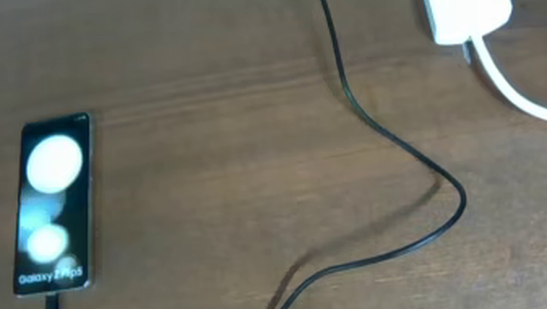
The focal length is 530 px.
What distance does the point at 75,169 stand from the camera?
479mm

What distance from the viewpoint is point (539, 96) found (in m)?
0.426

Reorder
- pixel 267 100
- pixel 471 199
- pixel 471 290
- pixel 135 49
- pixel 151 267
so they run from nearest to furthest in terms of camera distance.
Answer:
pixel 471 290 → pixel 471 199 → pixel 151 267 → pixel 267 100 → pixel 135 49

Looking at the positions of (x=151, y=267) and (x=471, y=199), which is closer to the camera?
(x=471, y=199)

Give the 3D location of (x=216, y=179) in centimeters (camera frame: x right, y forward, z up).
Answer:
(-4.8, 45.6, -2.2)

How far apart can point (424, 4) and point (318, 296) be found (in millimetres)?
277

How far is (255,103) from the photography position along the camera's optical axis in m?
0.476

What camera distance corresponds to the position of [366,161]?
1.429ft

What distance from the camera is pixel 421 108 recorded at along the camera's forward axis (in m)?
0.443

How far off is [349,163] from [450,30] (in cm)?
14.0

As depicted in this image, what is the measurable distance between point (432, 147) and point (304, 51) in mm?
146

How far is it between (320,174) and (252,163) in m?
0.060

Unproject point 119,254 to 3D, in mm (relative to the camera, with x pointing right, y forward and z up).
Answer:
(-130, 447, -85)

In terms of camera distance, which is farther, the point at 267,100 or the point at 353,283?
the point at 267,100

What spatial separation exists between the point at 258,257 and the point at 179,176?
10.4cm

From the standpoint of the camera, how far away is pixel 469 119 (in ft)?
1.415

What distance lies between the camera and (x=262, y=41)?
0.500 meters

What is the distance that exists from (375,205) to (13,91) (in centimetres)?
37.4

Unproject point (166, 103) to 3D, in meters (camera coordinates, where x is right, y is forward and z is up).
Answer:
(-0.098, 0.495, 0.046)

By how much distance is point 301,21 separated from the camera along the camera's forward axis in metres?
0.500

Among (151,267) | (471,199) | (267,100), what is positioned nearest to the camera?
(471,199)

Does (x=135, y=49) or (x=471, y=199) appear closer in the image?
(x=471, y=199)

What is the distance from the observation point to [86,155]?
48.3 centimetres
